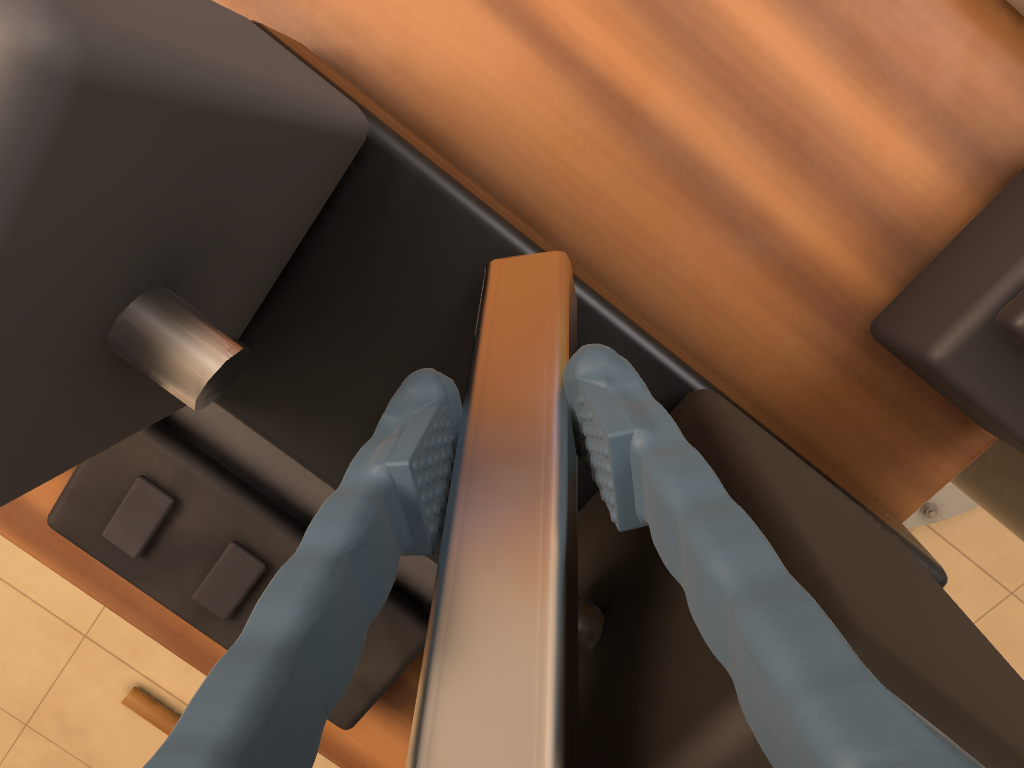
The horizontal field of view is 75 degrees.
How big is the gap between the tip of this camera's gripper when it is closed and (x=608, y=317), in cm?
7.6

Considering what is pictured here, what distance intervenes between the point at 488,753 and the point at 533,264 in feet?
0.457

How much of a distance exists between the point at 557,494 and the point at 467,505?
0.066 feet

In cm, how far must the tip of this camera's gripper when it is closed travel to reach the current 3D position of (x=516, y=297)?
4.0

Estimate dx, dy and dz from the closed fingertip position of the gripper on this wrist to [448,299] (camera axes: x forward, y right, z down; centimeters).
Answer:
(6.5, -2.5, -3.9)

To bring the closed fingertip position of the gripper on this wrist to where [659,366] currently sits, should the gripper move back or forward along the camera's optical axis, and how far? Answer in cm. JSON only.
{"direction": "forward", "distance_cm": 6.4}

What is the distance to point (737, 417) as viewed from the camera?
0.705 feet

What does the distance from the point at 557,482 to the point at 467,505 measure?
0.021m

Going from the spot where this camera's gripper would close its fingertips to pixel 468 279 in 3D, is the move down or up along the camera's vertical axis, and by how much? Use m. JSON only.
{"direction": "up", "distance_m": 0.045}

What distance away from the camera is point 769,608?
0.296 feet

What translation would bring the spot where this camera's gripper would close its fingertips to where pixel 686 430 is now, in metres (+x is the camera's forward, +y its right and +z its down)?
(0.036, 0.054, 0.007)

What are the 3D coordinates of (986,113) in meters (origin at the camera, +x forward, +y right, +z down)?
(0.246, 0.175, -0.100)

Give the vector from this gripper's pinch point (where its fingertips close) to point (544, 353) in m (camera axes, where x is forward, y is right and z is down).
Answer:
(0.002, 0.007, -0.016)

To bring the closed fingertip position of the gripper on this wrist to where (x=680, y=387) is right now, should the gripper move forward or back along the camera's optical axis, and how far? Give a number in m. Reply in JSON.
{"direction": "forward", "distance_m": 0.065}

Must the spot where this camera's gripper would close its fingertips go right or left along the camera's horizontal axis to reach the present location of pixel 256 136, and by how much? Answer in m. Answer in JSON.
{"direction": "left", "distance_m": 0.061}

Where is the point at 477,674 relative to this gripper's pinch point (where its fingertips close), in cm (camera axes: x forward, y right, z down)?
(-5.6, -0.8, 4.5)

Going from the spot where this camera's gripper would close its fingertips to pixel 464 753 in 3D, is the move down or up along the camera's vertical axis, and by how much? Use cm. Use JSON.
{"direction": "down", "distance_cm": 5.4}

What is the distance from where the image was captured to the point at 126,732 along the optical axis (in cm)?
139.3

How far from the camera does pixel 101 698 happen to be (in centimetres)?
137.4

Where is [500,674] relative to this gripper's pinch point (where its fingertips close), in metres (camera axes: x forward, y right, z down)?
(-0.057, -0.004, 0.044)
